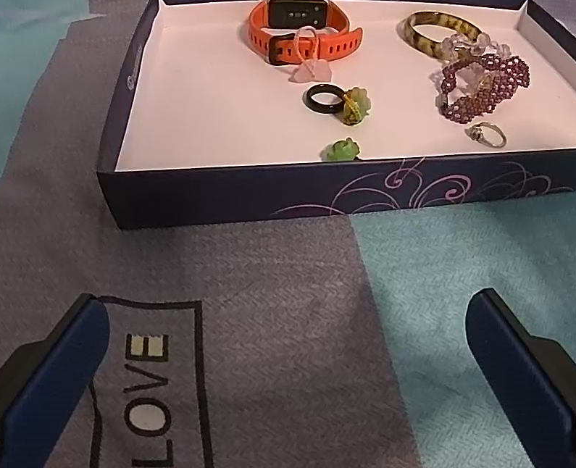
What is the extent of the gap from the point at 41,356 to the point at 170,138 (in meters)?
0.147

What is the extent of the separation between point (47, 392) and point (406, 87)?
0.777ft

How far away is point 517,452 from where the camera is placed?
0.124 metres

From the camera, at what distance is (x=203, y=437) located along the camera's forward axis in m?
0.128

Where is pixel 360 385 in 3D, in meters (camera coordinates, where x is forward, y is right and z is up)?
(0.141, 0.024, -0.051)

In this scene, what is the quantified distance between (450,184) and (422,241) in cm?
2.7

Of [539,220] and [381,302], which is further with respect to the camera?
[539,220]

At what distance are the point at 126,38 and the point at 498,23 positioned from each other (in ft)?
0.956

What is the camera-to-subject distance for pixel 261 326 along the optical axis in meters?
0.154

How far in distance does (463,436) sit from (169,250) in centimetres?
12.8

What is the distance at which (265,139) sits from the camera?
0.694 ft

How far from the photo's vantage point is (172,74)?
0.800 ft

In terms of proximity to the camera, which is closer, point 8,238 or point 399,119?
point 8,238

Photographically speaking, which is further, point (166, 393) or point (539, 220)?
point (539, 220)

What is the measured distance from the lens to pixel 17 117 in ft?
0.729

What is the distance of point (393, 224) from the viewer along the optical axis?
7.26 inches

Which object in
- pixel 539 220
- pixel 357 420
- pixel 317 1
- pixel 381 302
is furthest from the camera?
pixel 317 1

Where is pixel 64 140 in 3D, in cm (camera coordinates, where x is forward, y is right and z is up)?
(20.7, -11.7, 4.5)

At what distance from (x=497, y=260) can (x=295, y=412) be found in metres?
0.103

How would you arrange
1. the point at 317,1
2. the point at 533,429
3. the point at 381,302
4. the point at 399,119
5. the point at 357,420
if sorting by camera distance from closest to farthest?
the point at 533,429, the point at 357,420, the point at 381,302, the point at 399,119, the point at 317,1

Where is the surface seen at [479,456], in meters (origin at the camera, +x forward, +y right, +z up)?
(0.124, 0.061, -0.075)

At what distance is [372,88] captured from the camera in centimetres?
24.3

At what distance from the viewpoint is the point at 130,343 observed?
14.6 cm
